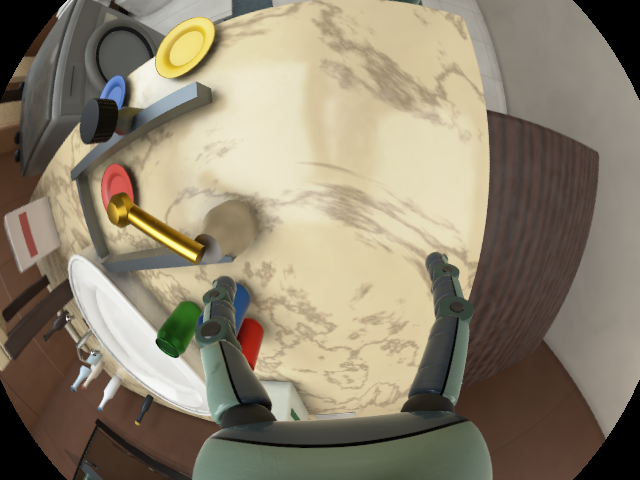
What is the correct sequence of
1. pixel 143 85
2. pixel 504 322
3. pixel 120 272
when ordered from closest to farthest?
pixel 143 85 < pixel 120 272 < pixel 504 322

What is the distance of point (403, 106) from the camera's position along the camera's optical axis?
8.58 inches

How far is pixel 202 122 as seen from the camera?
22.6 cm

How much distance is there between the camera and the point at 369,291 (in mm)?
327

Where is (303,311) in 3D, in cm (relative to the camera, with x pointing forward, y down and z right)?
(34.5, 12.2, -2.8)

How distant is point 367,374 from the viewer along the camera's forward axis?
16.93 inches

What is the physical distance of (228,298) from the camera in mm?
77

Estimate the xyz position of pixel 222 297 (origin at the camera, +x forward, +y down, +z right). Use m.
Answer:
(0.074, 0.022, -0.038)

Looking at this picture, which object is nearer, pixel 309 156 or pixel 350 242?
pixel 309 156

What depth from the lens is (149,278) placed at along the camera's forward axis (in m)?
0.331

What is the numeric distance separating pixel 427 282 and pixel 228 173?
13.88 inches

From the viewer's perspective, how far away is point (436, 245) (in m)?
0.294

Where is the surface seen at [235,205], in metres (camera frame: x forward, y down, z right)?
(0.246, -0.043, -0.106)

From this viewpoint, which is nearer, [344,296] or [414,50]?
[414,50]

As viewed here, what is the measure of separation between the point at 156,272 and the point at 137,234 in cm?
8.4

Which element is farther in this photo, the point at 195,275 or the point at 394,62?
the point at 195,275

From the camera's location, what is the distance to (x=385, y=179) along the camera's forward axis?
0.258 metres

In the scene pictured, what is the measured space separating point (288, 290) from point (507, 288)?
1.898 feet

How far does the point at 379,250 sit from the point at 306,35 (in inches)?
12.65

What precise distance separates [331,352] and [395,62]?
0.510m

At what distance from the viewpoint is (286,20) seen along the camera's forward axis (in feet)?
0.552

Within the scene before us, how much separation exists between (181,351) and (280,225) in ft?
0.899

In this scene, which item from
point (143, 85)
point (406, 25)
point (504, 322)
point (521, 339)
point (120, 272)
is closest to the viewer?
point (406, 25)
